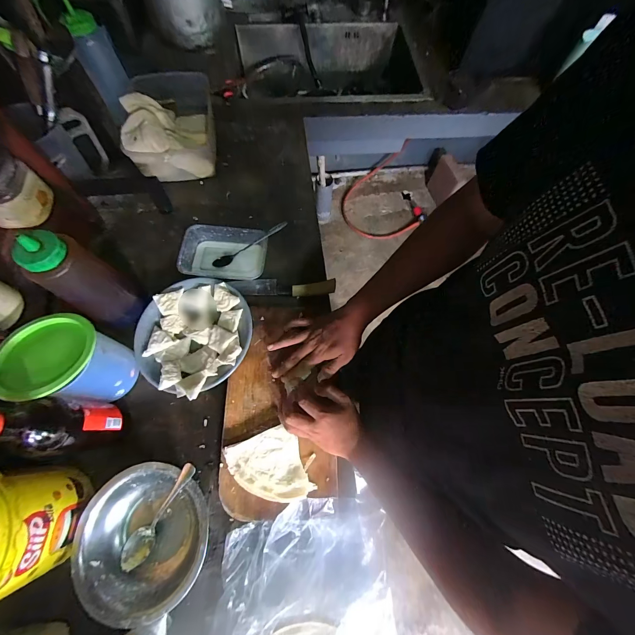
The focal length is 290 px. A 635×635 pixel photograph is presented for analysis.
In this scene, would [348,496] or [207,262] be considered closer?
[348,496]

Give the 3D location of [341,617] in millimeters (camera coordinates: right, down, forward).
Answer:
(34, 423, 410)

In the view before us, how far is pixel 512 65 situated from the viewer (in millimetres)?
865

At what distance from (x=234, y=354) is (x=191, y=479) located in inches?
7.78

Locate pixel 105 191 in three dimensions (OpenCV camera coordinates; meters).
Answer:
(-0.438, -0.261, 0.601)

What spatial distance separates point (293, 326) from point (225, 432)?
214 mm

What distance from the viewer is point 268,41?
101.0 centimetres

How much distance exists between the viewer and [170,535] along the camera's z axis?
458 millimetres

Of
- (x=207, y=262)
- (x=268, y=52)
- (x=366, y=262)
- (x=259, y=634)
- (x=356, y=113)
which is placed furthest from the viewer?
(x=366, y=262)

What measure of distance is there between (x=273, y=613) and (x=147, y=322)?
1.650 ft

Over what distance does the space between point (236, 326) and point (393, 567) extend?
1186mm

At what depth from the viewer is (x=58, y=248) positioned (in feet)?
1.282

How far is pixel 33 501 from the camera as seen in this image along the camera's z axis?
369mm

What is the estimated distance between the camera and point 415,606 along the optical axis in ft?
3.541

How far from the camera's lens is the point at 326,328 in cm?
50.4

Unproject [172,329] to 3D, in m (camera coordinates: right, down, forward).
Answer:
(-0.278, 0.023, 0.558)

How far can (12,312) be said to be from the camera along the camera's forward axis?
440mm

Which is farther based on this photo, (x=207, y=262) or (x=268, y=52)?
(x=268, y=52)

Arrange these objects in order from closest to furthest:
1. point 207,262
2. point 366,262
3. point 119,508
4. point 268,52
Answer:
point 119,508 < point 207,262 < point 268,52 < point 366,262

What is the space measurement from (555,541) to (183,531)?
49.5 centimetres

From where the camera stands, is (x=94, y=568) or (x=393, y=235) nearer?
(x=94, y=568)

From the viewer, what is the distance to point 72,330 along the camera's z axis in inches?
16.66

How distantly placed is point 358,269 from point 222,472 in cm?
130.3
